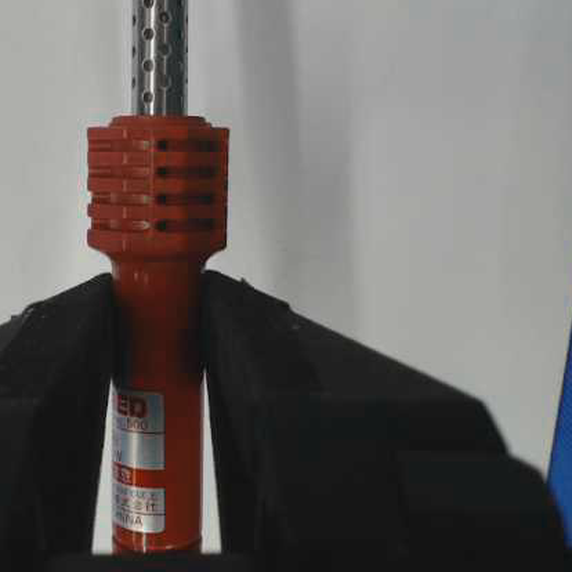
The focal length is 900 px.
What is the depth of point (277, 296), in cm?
22.7
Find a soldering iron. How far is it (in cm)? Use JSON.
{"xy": [156, 323], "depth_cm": 15.1}
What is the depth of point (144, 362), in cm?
15.2
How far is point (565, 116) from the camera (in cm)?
22.2
